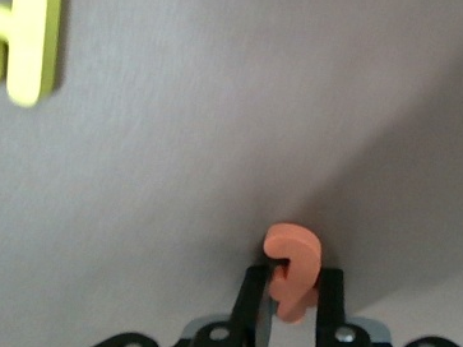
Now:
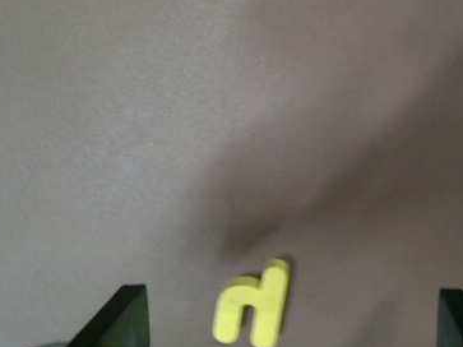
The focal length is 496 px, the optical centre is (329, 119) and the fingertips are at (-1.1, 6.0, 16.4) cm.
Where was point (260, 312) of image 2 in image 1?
[16, 47]
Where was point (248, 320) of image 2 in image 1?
[6, 62]
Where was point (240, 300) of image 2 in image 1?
out of view
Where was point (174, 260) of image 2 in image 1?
out of view
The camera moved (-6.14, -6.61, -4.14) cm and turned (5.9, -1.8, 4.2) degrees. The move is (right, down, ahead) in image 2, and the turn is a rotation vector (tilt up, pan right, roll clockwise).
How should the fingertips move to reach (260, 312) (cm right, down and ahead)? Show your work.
Match in image 1: (16, 47)
Lens distortion: small
Without the rotation = (16, 47) rotated by (-5.9, 1.8, -4.2) degrees = (37, 121)
Disparity in x = 37 − 260 = -223 px
Pixels from centre = 37 − 329 = -292 px
Depth = (focal length × move right − pixels from centre × move ahead) / disparity = (496 × (-6.14) − (-292) × (-4.14)) / (-223) = (-3045.44 − 1208.88) / (-223) = -4254.32 / (-223) = 19.1 cm
Right of the camera = (x − centre x) × depth / focal length = (260 − 329) × 19.1 / 496 = -2.7 cm
Down from the camera = (y − centre y) × depth / focal length = (312 − 119) × 19.1 / 496 = 7.4 cm
Offset = (right, down, depth) − fingertips = (-2.7, 7.4, 19.1) − (-1.1, 6.0, 16.4) = (-1.6, 1.4, 2.7) cm
Is that point where the fingertips would close? no
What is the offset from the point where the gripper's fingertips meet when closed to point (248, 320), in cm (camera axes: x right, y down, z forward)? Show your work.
Match in image 1: (6, 62)
Lens distortion: small
Without the rotation = (6, 62) rotated by (-5.9, 1.8, -4.2) degrees = (28, 137)
Disparity in x = 28 − 248 = -220 px
Pixels from centre = 28 − 329 = -301 px
Depth = (focal length × move right − pixels from centre × move ahead) / disparity = (496 × (-6.14) − (-301) × (-4.14)) / (-220) = (-3045.44 − 1246.14) / (-220) = -4291.58 / (-220) = 19.5 cm
Right of the camera = (x − centre x) × depth / focal length = (248 − 329) × 19.5 / 496 = -3.2 cm
Down from the camera = (y − centre y) × depth / focal length = (320 − 119) × 19.5 / 496 = 7.9 cm
Offset = (right, down, depth) − fingertips = (-3.2, 7.9, 19.5) − (-1.1, 6.0, 16.4) = (-2.1, 1.9, 3.1) cm
Is that point where the fingertips would close? no
